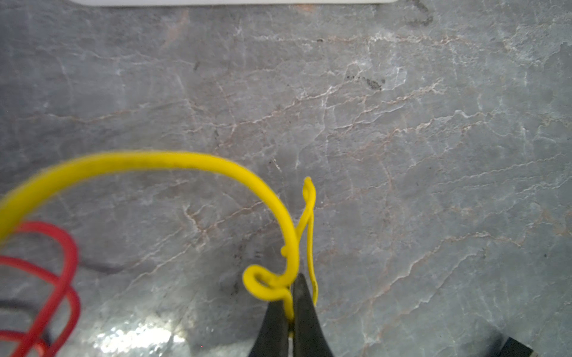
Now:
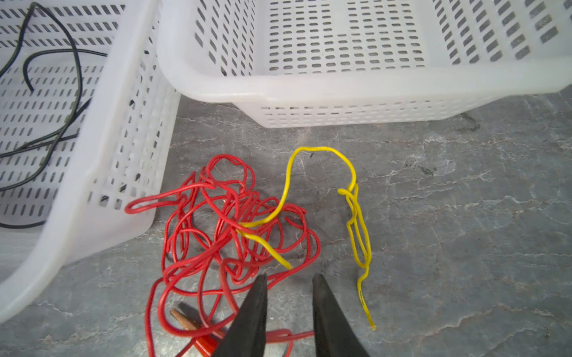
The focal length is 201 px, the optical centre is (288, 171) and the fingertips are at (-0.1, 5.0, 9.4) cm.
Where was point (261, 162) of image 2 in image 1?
[91, 85]
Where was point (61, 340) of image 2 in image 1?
out of view
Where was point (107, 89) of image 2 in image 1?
out of view
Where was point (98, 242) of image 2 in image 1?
out of view
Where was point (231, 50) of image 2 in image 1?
out of view
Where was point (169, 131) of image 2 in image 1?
out of view
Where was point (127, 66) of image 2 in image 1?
out of view
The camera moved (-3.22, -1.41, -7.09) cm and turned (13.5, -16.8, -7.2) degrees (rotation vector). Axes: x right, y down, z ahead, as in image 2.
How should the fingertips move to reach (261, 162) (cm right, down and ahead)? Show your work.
Match in image 1: (91, 85)
Lens distortion: small
Without the rotation = (91, 85) rotated by (-13.5, 16.8, 7.2) degrees = (197, 133)
Shift in x = 197 - 261 = -64 px
Pixels from centre = 197 - 288 = -91 px
Depth = (focal length · move right - pixels from centre · move ahead) / shift = (201 · (-3.22) - (-91) · (-7.09)) / (-64) = (-647.22 - 645.19) / (-64) = -1292.41 / (-64) = 20.2 cm
Right of the camera = (x - centre x) · depth / focal length = (261 - 288) · 20.2 / 201 = -2.7 cm
Down from the camera = (y - centre y) · depth / focal length = (162 - 171) · 20.2 / 201 = -0.9 cm
From the fingertips = (right, down, depth) - fingertips = (-2.7, -0.9, 20.2) - (-0.1, 5.0, 9.4) = (-2.6, -5.9, 10.8) cm
Is that point where the fingertips would close? no
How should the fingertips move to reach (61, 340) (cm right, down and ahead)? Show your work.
Match in image 1: out of view, so can't triangulate
Depth by eye ≈ 16.7 cm
Right of the camera ≈ -18.9 cm
Down from the camera ≈ 13.2 cm
From the fingertips = (right, down, depth) - fingertips = (-18.9, 13.2, 16.7) - (-0.1, 5.0, 9.4) = (-18.8, 8.2, 7.3) cm
Is that point where the fingertips would close? no
